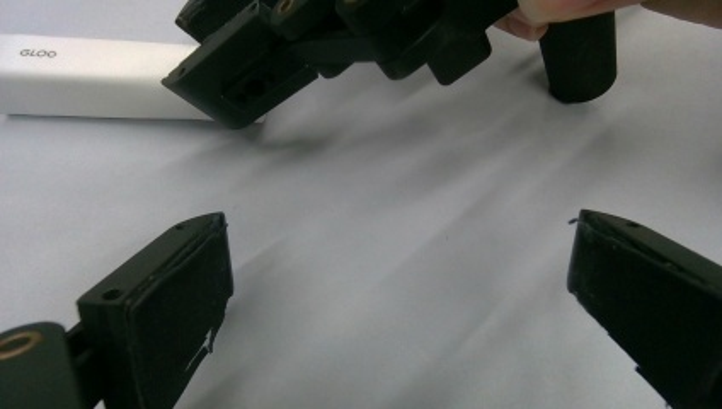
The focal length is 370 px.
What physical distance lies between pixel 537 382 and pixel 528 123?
0.306 feet

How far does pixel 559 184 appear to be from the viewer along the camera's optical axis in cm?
13.4

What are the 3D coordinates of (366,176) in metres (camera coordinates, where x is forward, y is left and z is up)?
(0.129, -0.002, 0.010)

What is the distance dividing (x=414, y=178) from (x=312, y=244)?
0.04 metres

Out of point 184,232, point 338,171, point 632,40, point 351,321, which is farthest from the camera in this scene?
point 632,40

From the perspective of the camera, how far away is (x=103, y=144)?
127mm

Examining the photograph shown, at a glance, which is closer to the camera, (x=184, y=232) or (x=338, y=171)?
(x=184, y=232)

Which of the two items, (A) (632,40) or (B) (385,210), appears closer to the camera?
(B) (385,210)

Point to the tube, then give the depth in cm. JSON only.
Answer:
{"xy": [581, 62], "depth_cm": 13.4}

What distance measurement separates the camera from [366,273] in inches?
4.52

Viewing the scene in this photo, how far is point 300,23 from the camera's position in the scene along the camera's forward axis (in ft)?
0.29

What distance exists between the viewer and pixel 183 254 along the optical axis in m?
0.07

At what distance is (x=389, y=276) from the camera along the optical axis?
11.5 cm

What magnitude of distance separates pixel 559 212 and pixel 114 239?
0.15m

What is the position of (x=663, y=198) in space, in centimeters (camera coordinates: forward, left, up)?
(13.5, -11.1, 0.2)

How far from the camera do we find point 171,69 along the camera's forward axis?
0.376ft

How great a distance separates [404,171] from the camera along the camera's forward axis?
13.1cm

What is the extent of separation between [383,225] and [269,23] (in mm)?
68
